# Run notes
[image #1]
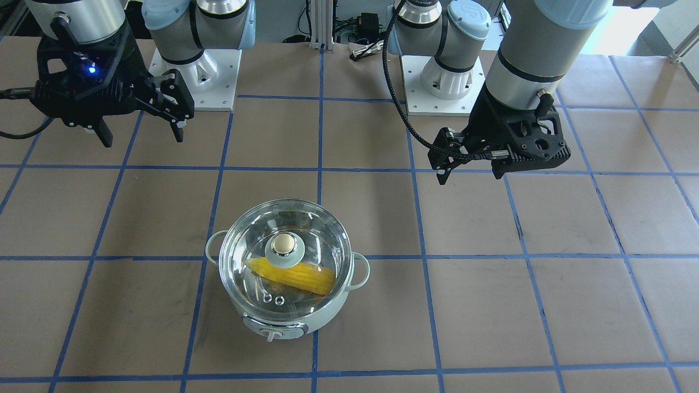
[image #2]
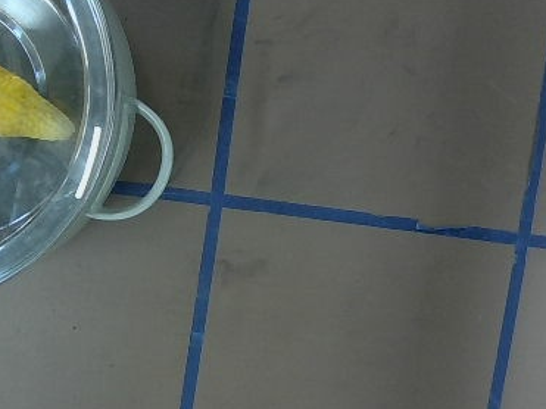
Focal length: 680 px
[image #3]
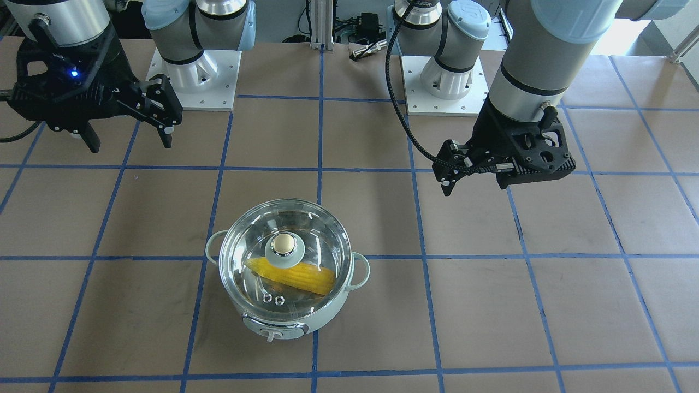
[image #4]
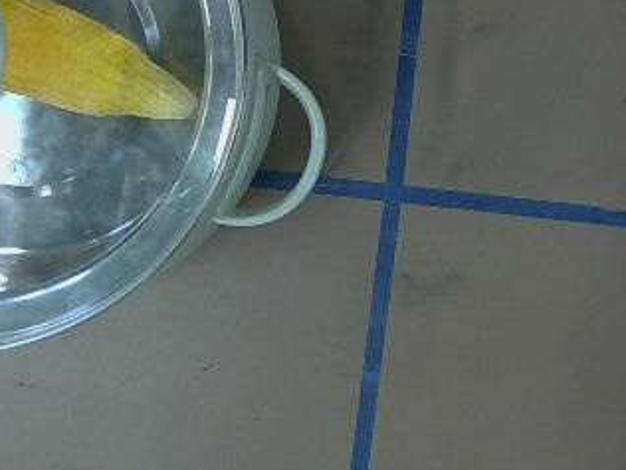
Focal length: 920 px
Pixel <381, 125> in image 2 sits 52.0 cm from the camera.
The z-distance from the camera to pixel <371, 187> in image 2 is 52.4 cm.
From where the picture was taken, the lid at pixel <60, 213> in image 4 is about 44.2 cm away.
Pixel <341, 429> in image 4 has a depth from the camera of 53.1 cm.
